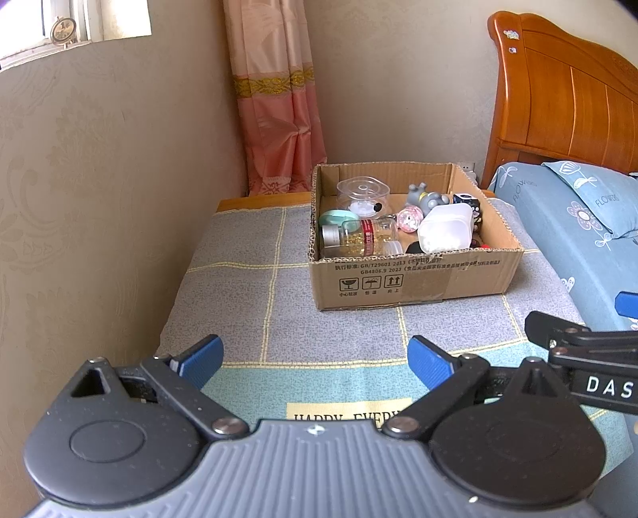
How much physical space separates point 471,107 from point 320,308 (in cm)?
110.1

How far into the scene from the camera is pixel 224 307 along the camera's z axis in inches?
13.79

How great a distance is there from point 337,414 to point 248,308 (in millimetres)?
167

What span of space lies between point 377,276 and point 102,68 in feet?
1.429

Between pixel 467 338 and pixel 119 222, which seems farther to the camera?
pixel 119 222

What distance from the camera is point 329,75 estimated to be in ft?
3.085

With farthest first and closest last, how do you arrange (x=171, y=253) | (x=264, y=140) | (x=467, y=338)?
(x=264, y=140) > (x=171, y=253) > (x=467, y=338)

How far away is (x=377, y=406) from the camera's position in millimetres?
250

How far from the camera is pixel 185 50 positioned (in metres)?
0.448

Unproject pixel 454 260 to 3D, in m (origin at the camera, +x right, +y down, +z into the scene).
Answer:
(0.143, 0.001, 0.290)

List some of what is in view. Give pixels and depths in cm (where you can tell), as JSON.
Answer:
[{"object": "clear round container", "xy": [362, 194]}, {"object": "pink curtain", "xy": [275, 112], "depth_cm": 73.3}, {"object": "red band", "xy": [367, 234]}, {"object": "open cardboard box", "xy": [415, 279], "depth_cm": 30.7}, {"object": "teal lid", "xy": [338, 217]}, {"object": "pink ball", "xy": [408, 218], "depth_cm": 39.3}]

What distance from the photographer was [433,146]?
110.1cm

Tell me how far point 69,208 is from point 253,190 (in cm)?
66.7

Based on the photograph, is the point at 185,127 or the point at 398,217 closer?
the point at 398,217

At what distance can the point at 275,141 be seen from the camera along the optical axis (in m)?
0.811

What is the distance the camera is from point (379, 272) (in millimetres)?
299

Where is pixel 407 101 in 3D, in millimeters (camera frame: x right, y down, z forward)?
(338, -605, 987)

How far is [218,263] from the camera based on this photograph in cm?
40.9
